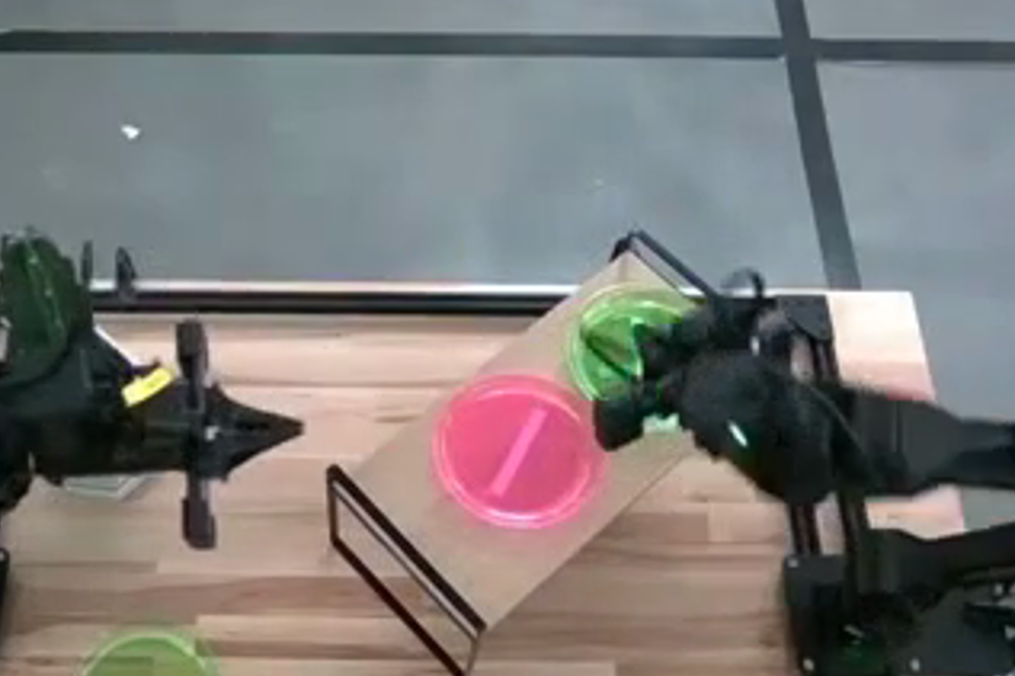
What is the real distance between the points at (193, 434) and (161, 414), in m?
0.065
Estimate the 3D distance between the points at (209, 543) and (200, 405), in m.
0.117
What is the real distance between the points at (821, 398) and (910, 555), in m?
0.261
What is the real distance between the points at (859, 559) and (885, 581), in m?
0.035
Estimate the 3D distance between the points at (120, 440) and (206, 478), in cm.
7.4
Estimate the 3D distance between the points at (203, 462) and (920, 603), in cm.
63.3
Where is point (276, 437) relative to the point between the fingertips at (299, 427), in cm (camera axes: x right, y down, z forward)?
-1.7, 0.8, -1.1
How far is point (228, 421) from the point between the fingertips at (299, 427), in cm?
5.8
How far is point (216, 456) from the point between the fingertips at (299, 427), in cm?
7.6
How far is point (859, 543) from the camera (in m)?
0.924
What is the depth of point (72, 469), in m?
0.808
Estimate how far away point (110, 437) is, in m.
0.799
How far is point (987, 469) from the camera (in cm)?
69.2
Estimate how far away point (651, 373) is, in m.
0.834
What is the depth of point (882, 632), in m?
0.925
